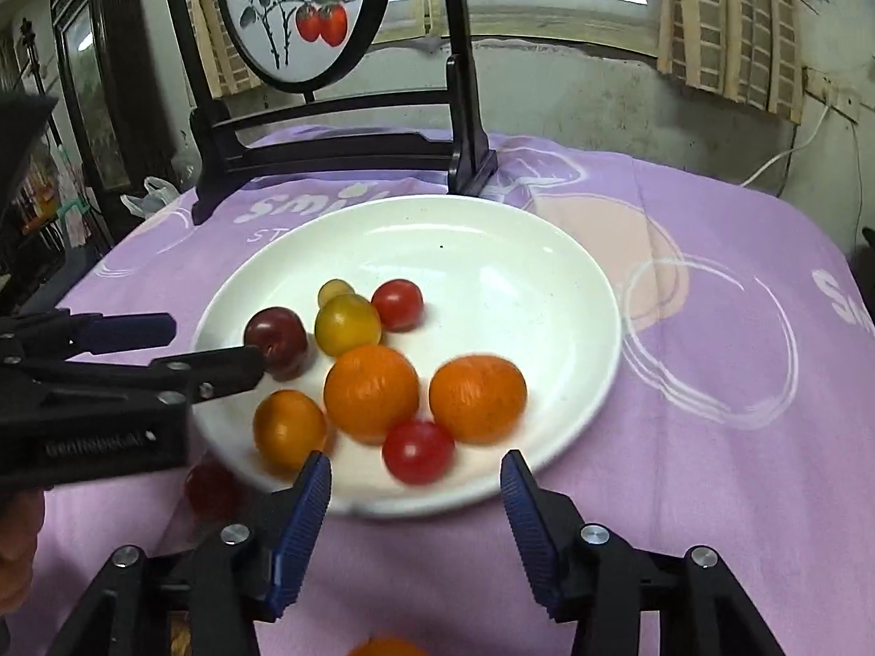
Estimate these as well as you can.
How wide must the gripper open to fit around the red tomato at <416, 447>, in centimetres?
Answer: 2.9
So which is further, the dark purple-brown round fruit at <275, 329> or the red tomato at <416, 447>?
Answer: dark purple-brown round fruit
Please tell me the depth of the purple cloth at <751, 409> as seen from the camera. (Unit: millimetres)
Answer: 161
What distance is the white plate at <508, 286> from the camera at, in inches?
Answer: 10.0
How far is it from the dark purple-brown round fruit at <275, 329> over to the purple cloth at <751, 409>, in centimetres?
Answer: 27.5
